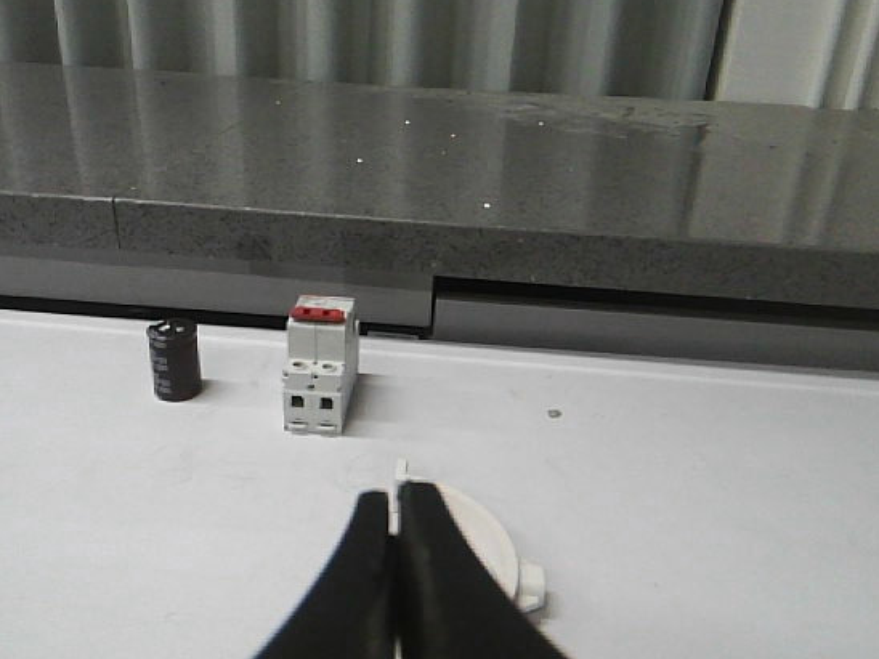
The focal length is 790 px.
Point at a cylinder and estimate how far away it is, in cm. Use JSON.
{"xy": [174, 361], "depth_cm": 49.8}
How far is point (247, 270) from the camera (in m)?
0.60
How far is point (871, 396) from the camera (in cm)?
54.8
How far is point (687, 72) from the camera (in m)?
1.09
